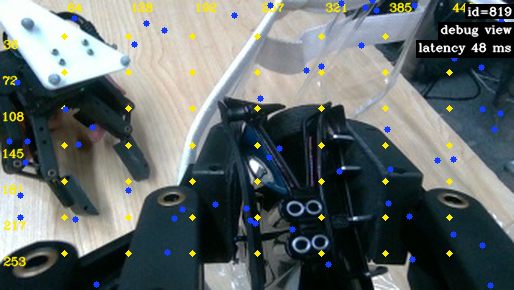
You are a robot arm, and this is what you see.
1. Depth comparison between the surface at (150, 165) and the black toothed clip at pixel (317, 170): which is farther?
The surface at (150, 165)
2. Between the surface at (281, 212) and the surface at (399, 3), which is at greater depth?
The surface at (399, 3)
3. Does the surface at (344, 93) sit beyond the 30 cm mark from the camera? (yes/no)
Yes
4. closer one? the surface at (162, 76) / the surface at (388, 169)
The surface at (388, 169)
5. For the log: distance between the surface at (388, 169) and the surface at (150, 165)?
28.1 cm
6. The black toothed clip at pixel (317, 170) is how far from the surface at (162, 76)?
35.5 cm
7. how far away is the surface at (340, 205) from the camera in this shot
8.8 cm
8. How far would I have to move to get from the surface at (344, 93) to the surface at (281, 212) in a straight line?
39.7 cm
